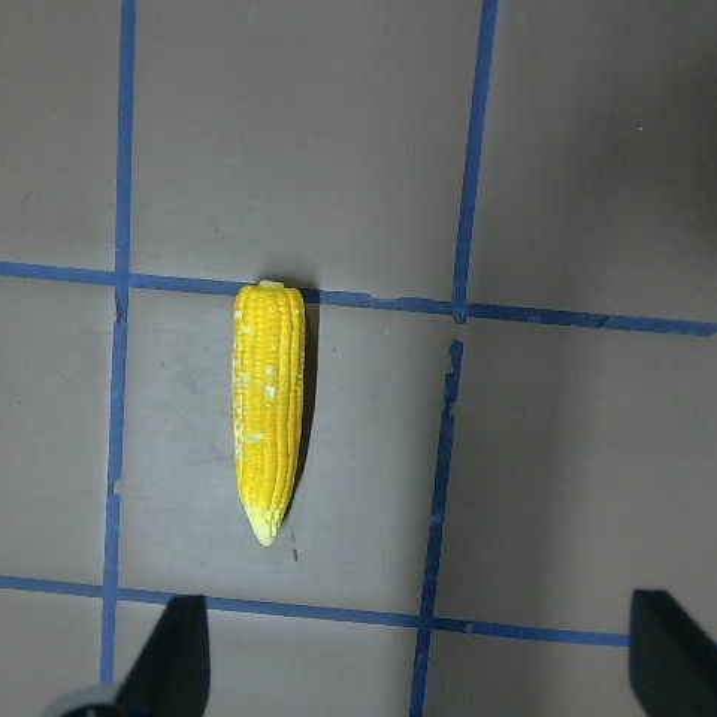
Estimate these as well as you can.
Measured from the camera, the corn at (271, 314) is 46.1 cm away.
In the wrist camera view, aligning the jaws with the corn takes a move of 7.2 cm to the left and 5.6 cm up.
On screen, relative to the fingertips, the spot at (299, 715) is lower.
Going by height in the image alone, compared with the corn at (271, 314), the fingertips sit lower.
